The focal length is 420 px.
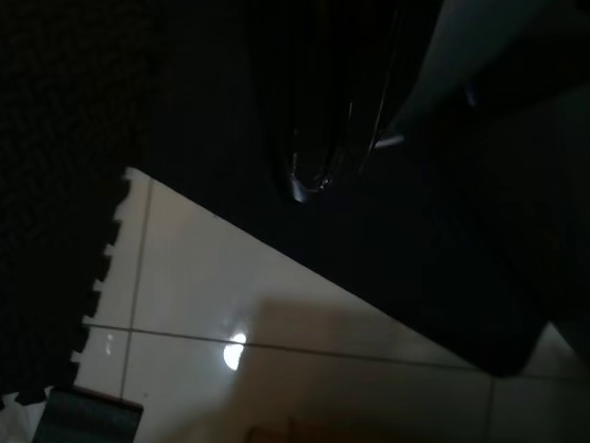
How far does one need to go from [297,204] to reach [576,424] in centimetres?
62.7

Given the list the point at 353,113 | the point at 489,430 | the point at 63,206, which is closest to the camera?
the point at 353,113

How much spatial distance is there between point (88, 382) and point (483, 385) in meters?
0.606

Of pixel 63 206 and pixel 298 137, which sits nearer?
pixel 298 137

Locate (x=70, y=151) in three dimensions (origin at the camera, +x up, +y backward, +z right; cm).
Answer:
(8.5, -50.7, -27.3)

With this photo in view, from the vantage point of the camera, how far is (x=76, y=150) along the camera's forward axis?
0.513 metres

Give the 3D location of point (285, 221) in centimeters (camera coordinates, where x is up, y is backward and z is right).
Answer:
(0.0, -62.6, -1.4)

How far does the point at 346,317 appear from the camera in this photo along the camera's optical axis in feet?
2.076

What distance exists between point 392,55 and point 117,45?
56.4 centimetres

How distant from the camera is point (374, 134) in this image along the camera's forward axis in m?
0.084

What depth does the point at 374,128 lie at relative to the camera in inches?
3.24

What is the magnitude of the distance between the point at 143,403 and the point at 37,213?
300 millimetres

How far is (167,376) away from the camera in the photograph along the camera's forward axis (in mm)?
591

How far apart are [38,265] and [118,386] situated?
0.209 metres

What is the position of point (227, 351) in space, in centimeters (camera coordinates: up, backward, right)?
(-18.9, -60.5, -9.9)

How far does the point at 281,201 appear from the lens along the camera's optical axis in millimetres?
627

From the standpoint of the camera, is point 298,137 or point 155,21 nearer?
point 298,137

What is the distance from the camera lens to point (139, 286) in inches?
23.38

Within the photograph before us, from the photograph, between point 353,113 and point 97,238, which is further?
point 97,238

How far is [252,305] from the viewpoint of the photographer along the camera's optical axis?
0.614 metres

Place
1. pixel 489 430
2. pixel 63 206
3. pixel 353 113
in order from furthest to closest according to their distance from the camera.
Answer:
pixel 489 430 > pixel 63 206 > pixel 353 113

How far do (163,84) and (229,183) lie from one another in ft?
0.555

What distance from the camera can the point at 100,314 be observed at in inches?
23.17
